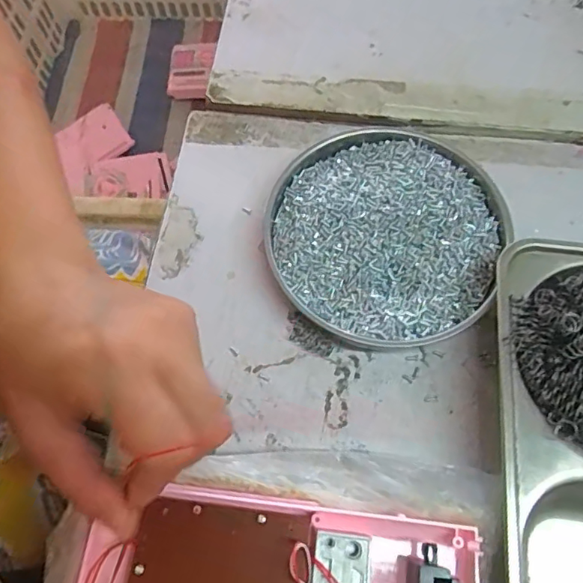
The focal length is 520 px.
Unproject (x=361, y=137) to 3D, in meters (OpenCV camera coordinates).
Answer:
(0.043, -0.095, 0.321)

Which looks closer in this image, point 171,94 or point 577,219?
point 577,219

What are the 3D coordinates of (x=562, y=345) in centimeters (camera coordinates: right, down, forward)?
(12.8, 2.6, 24.6)

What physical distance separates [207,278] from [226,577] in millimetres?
159

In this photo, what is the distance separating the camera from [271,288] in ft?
1.002

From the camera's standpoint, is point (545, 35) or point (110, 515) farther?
point (545, 35)

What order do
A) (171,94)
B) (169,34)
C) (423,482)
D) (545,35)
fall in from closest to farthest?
(423,482) → (545,35) → (171,94) → (169,34)

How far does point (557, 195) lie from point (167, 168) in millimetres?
931

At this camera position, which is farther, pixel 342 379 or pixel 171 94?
pixel 171 94

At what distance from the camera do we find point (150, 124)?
1.170m

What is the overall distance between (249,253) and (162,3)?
120.0 centimetres

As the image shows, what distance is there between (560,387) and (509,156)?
0.543ft

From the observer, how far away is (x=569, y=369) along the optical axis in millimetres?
241

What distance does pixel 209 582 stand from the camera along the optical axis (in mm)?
216

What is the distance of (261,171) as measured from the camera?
341 millimetres

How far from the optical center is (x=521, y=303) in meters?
0.255

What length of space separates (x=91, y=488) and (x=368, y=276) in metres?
0.174

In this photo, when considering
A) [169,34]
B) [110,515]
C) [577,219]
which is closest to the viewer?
[110,515]

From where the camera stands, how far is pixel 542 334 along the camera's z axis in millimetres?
249

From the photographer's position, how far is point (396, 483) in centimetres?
23.3

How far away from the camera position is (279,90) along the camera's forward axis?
35.4 centimetres

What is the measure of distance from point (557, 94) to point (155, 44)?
3.665ft

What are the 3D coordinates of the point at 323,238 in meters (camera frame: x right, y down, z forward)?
(0.018, -0.030, 0.296)
